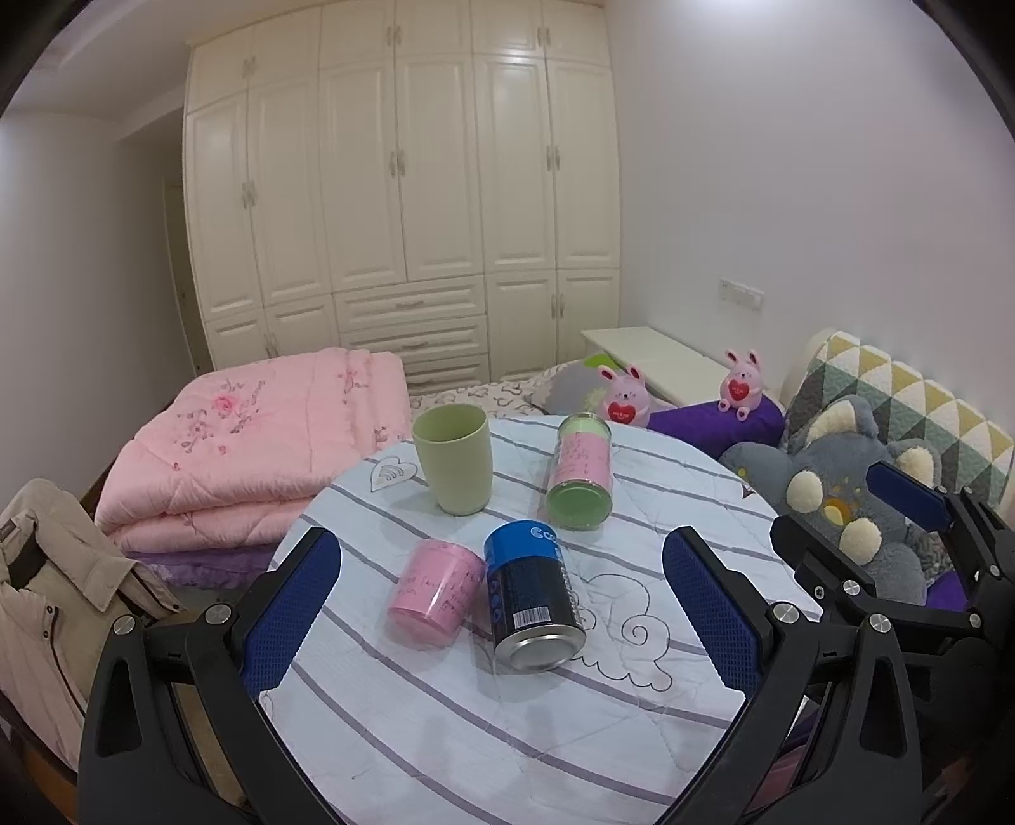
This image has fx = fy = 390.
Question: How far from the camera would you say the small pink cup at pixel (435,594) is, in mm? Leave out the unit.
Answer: 258

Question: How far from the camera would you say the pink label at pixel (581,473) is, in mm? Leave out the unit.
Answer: 361

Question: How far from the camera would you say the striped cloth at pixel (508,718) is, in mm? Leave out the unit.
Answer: 210

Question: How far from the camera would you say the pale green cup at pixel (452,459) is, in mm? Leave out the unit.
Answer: 363

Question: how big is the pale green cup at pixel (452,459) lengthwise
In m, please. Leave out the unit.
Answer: 0.120

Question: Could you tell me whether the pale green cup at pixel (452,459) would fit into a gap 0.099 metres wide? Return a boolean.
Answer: True

